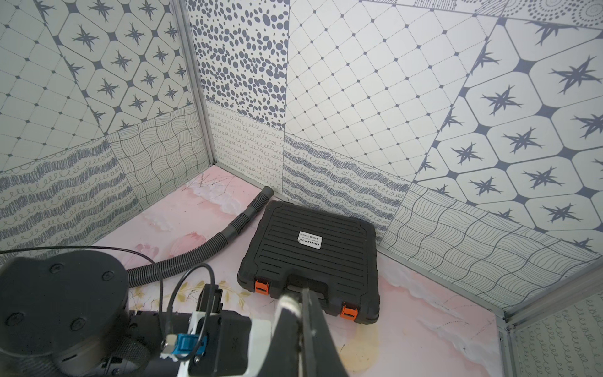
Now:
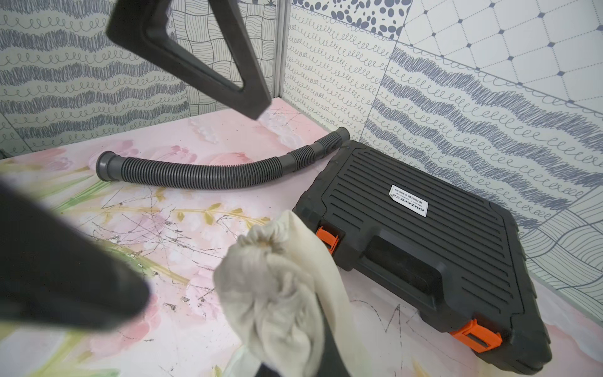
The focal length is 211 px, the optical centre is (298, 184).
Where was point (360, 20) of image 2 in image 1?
[258, 116]
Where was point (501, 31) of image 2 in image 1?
[334, 132]
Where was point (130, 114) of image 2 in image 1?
[88, 228]
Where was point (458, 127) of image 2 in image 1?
[333, 180]
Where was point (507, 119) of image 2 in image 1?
[353, 175]
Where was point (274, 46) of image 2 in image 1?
[200, 128]
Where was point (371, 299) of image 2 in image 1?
hidden
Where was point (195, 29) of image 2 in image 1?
[130, 147]
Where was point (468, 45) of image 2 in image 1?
[322, 137]
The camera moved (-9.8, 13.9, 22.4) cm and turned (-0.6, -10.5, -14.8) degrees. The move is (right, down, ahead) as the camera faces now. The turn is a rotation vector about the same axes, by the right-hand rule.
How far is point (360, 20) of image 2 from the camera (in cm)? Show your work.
Same point in image 1: (258, 116)
Lens distortion: small, but non-square pixels can throw off triangulation
Estimated depth ≈ 52.1 cm
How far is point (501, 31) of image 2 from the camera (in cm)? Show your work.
Same point in image 1: (334, 132)
Lens distortion: small, but non-square pixels can throw off triangulation
Estimated depth ≈ 35.6 cm
